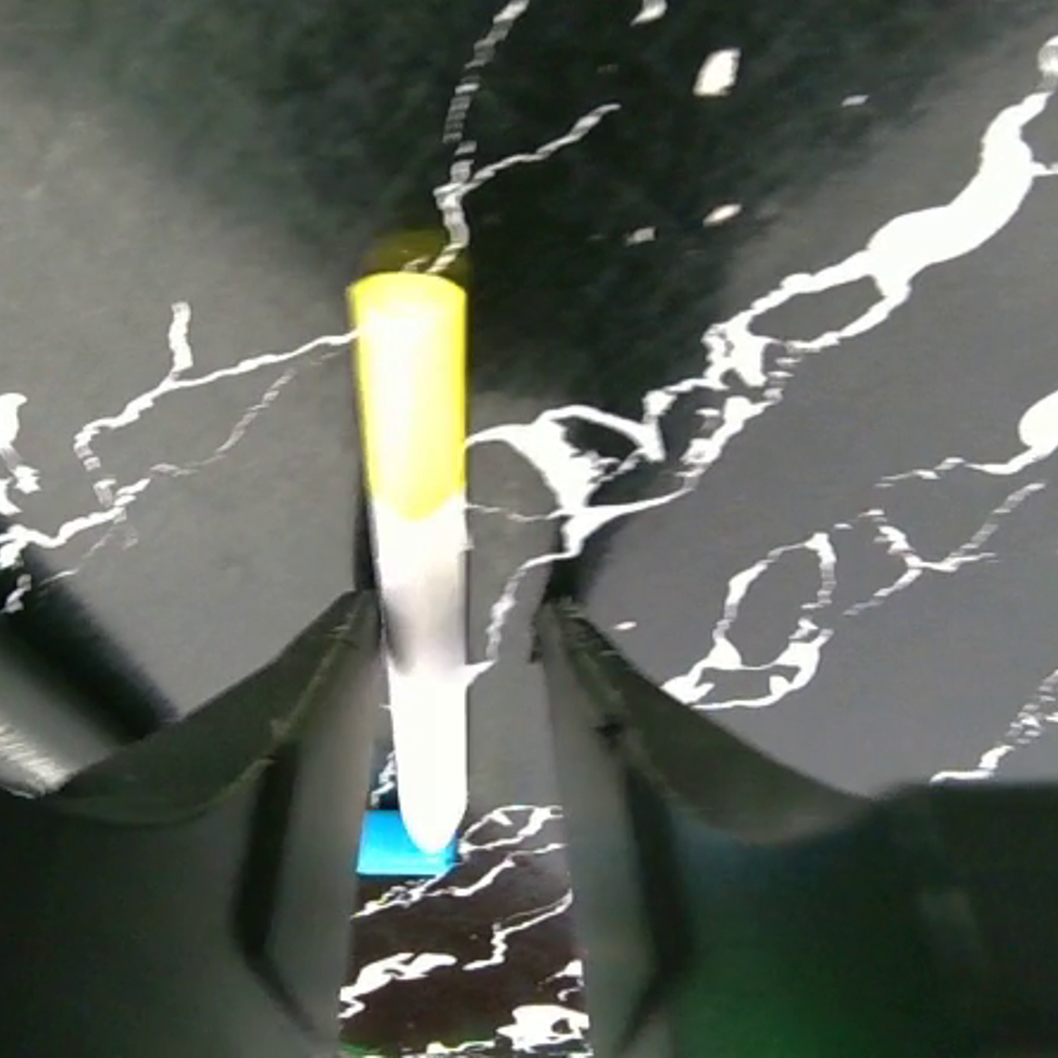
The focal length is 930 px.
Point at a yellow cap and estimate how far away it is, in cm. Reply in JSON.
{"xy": [408, 318], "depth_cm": 10.8}
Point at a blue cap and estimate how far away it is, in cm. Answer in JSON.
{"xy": [387, 854], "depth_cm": 19.0}
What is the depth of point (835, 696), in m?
0.158
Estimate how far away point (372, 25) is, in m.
0.093
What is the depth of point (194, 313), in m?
0.118
